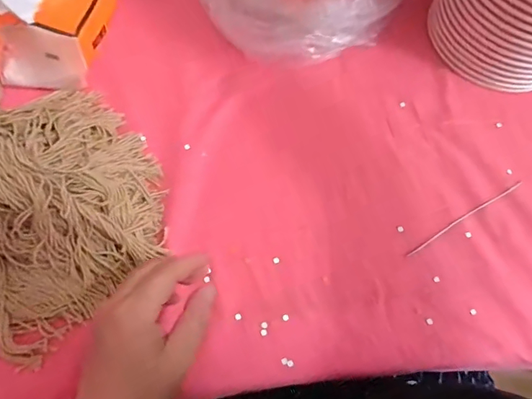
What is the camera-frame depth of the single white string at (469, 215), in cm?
41.0
